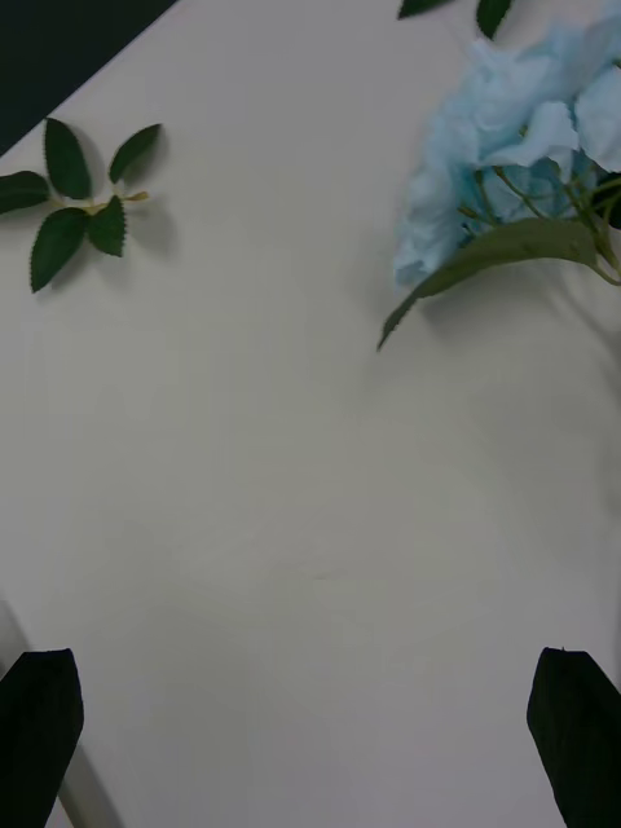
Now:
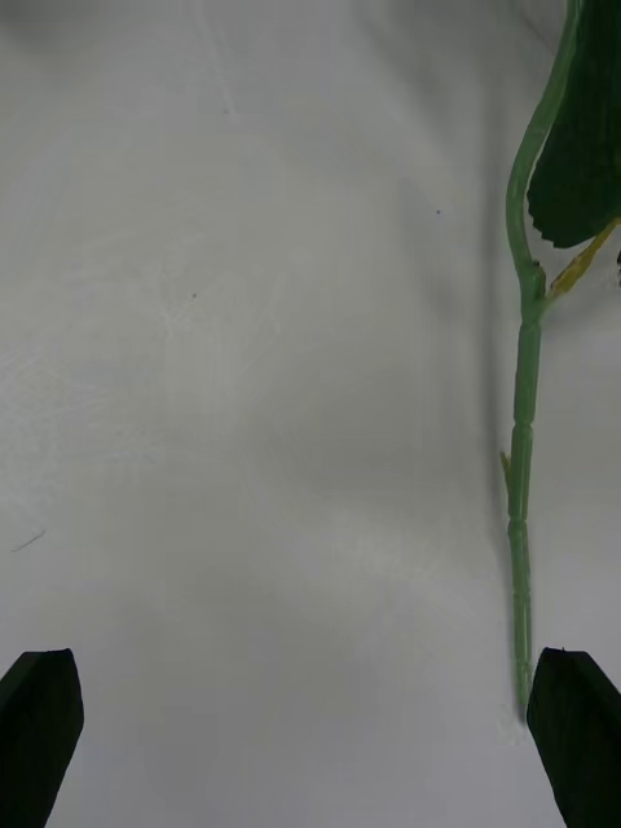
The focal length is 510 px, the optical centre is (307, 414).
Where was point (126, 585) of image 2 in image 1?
[376, 617]
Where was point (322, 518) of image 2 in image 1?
[512, 608]
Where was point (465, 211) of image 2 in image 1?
out of view
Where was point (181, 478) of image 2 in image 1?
[437, 561]
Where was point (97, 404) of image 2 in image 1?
[405, 507]
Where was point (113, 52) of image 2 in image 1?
[480, 351]
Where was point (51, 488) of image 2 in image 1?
[358, 546]
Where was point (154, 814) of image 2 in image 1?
[323, 794]
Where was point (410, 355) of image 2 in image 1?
[589, 528]
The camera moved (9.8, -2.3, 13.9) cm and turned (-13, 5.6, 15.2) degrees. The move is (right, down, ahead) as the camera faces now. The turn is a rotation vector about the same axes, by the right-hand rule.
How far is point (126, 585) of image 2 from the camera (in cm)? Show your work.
Same point in image 1: (376, 617)
Lens distortion: small
Corrected for the turn = (376, 617) rotated by (13, -5.6, -15.2) degrees = (356, 475)
Disparity in x = 356 - 126 = 230 px
Pixels from centre = 356 - 307 = 49 px
Depth = (focal length * move right - pixels from centre * move ahead) / disparity = (510 * 9.8 - 49 * 13.9) / 230 = (4998 - 681.1) / 230 = 4316.9 / 230 = 18.8 cm
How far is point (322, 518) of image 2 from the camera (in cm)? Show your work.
Same point in image 1: (512, 608)
Lens distortion: small
Corrected for the turn = (512, 608) rotated by (13, -5.6, -15.2) degrees = (474, 433)
Disparity in x = 474 - 322 = 152 px
Pixels from centre = 474 - 307 = 167 px
Depth = (focal length * move right - pixels from centre * move ahead) / disparity = (510 * 9.8 - 167 * 13.9) / 152 = (4998 - 2321.3) / 152 = 2676.7 / 152 = 17.6 cm
